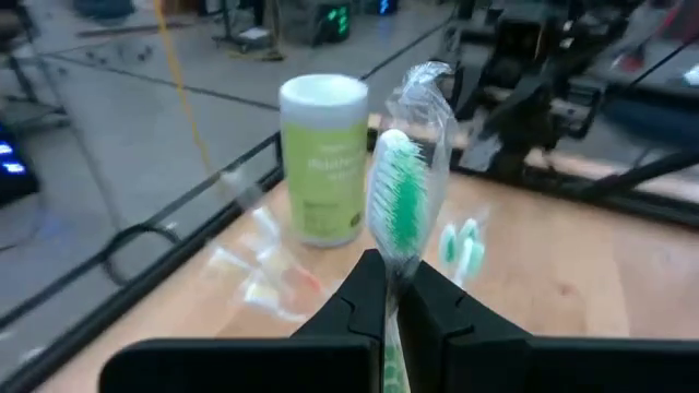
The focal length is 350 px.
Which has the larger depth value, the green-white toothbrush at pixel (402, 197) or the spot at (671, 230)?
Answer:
spot at (671, 230)
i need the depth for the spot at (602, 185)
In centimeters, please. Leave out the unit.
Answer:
57.3
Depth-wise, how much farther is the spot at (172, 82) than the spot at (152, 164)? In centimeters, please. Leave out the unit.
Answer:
121.7
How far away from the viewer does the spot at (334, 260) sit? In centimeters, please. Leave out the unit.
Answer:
48.0
